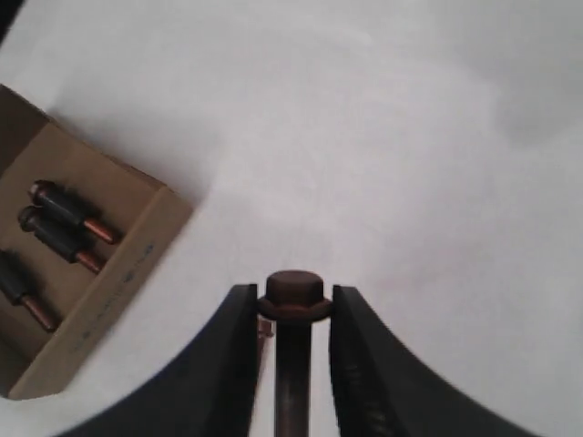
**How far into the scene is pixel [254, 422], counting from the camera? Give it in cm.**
28.8 centimetres.

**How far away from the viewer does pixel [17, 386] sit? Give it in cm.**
25.6 centimetres.

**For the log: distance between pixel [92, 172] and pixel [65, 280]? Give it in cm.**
8.1 centimetres.

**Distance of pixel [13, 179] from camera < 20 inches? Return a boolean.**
True

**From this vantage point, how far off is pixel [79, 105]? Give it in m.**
0.354 metres.

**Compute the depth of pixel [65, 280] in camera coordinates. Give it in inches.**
12.6 inches.

